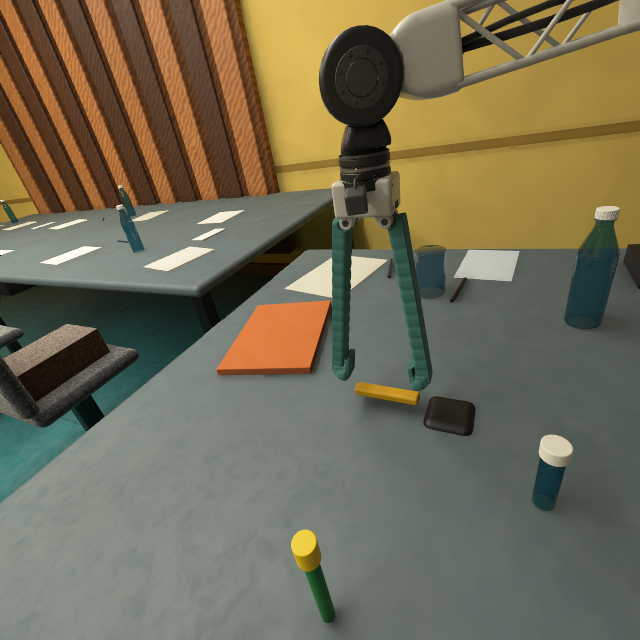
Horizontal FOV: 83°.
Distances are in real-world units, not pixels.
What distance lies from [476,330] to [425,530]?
1.559ft

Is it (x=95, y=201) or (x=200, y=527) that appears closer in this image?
(x=200, y=527)

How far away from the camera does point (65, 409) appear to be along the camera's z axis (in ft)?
4.26

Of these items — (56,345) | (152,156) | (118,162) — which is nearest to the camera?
(56,345)

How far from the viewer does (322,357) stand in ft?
2.65

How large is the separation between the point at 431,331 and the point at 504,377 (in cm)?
20.1

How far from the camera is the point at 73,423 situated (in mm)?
1901

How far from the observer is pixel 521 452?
52.4 centimetres

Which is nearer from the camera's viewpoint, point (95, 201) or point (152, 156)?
point (152, 156)

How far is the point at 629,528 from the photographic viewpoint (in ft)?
1.37

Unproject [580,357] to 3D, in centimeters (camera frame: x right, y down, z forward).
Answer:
(48.8, 7.0, 67.2)

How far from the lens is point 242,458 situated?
1.966 ft

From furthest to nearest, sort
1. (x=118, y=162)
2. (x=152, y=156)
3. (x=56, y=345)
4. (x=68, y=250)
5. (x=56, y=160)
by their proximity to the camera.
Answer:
(x=56, y=160)
(x=118, y=162)
(x=152, y=156)
(x=68, y=250)
(x=56, y=345)

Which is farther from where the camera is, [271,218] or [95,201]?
[95,201]

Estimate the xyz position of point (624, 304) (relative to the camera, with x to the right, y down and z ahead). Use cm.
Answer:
(67.2, -3.4, 79.2)

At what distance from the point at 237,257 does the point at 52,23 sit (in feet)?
9.49

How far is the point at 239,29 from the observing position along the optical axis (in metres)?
2.25

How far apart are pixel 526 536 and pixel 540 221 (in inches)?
88.10

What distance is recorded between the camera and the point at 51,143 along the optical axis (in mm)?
3438

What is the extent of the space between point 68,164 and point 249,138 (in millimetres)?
2173

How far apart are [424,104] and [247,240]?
4.491 ft

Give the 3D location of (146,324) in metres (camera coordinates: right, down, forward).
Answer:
(-1.357, 0.035, 2.806)

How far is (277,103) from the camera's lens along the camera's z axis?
247.7 cm
